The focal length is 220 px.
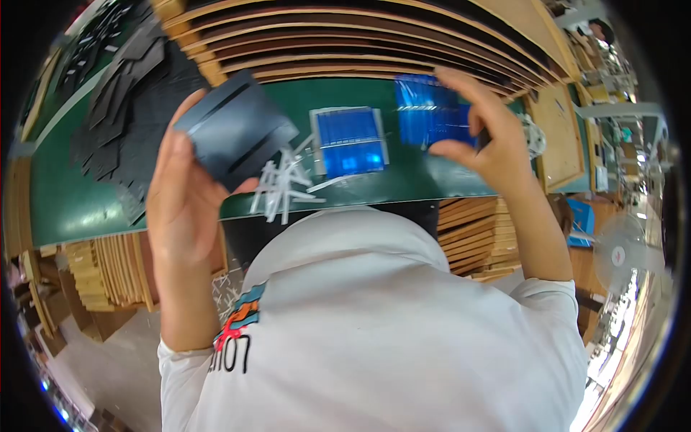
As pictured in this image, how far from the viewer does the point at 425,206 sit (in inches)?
17.52

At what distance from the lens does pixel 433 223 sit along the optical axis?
0.459 meters

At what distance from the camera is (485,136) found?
158 mm

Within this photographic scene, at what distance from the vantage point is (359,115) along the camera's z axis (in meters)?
0.234

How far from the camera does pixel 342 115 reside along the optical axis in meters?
0.230

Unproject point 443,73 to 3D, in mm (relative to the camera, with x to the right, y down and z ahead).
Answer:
(89, -128, 145)

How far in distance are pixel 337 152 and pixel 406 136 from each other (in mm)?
78

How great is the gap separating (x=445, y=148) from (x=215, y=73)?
24.6 centimetres

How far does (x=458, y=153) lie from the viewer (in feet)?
0.575

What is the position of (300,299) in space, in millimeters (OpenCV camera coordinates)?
(-32, 61, 165)

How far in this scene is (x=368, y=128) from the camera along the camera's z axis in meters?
0.238

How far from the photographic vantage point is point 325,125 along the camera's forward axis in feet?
0.749

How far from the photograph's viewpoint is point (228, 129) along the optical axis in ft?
0.488

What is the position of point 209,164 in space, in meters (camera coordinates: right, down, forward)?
(-0.107, -0.046, 0.153)
